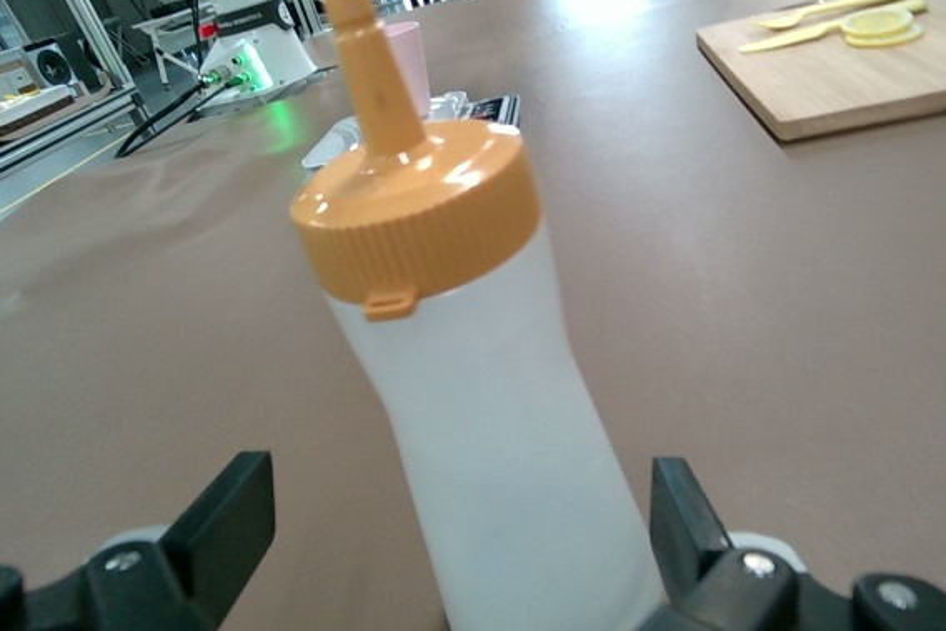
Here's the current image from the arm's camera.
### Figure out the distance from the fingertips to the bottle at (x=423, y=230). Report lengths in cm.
7.6 centimetres

